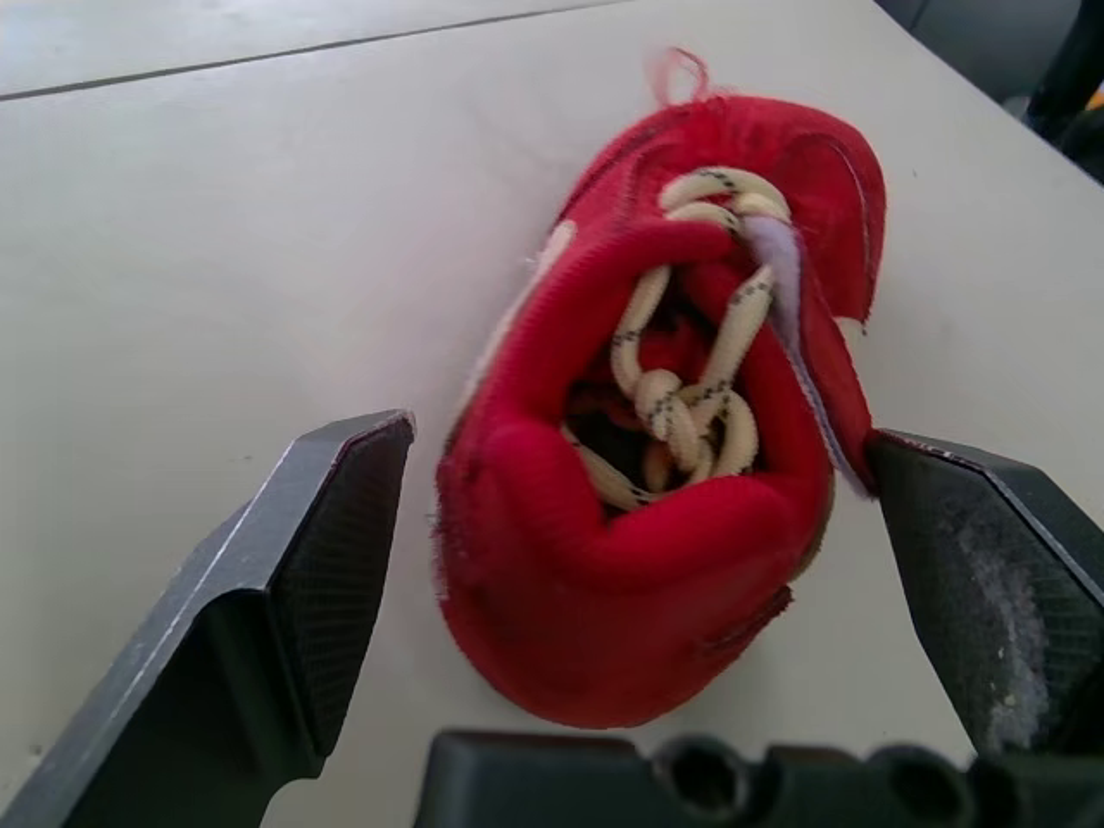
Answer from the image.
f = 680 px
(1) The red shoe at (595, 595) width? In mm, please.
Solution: 54
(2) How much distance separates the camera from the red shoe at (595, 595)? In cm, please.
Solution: 7.9
